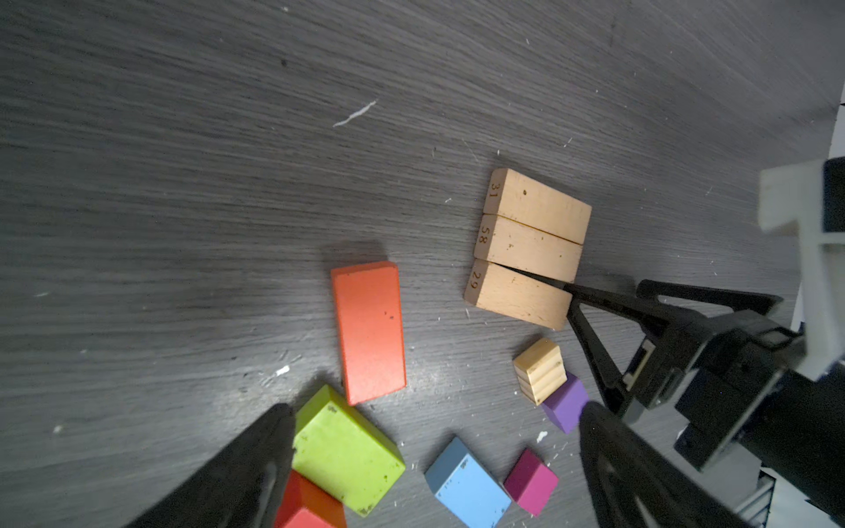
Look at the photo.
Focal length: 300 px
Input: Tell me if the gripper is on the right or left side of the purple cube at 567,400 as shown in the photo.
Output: Left
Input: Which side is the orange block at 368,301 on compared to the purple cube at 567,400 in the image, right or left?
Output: Left
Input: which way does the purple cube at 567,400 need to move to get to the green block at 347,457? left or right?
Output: Left
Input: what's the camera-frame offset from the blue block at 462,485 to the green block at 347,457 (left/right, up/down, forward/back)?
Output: Left: 0.058 m / up: 0.038 m / back: 0.035 m
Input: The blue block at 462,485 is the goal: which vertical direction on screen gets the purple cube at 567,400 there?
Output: Down
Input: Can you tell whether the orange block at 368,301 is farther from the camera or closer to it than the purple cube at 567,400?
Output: Closer
